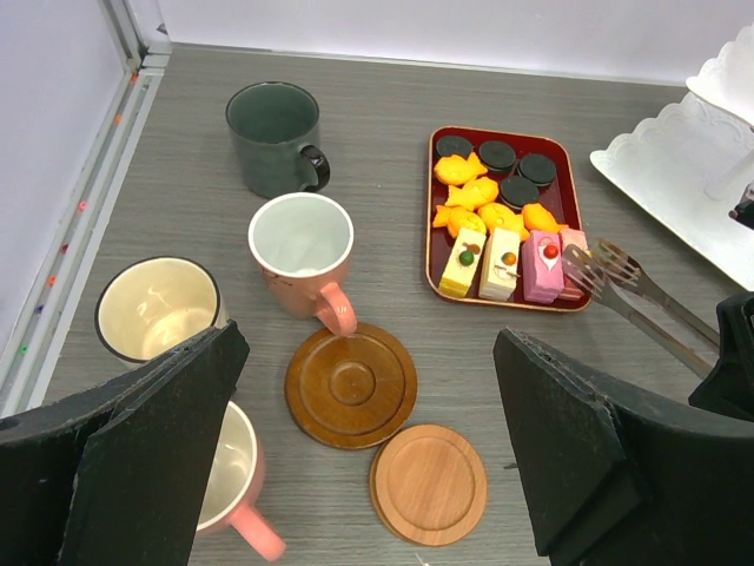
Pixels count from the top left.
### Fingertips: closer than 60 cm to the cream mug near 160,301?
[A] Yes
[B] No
A

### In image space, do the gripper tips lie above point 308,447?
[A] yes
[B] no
A

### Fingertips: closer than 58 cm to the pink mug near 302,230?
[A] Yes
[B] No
A

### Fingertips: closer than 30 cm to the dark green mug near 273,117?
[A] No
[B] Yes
A

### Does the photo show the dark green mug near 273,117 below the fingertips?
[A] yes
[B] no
B

